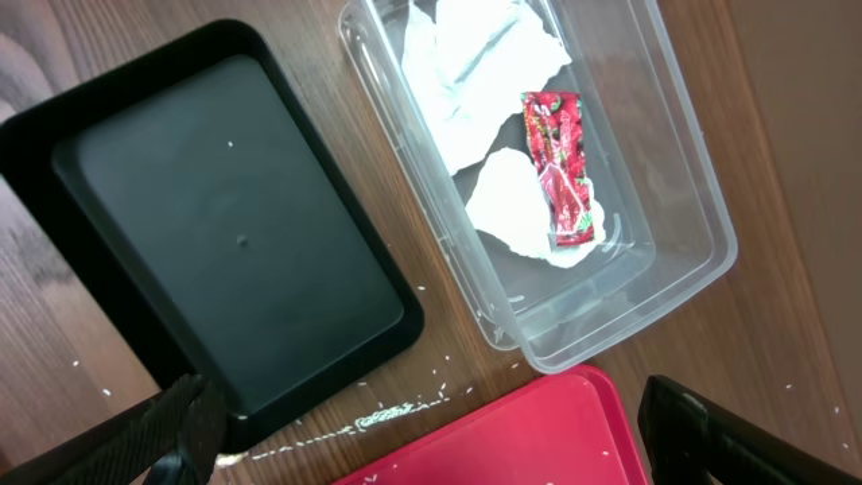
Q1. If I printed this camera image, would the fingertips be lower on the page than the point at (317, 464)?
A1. no

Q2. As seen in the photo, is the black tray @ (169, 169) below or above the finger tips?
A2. above

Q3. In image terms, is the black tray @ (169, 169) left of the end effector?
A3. yes

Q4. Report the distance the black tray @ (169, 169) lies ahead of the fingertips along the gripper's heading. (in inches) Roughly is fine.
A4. 10

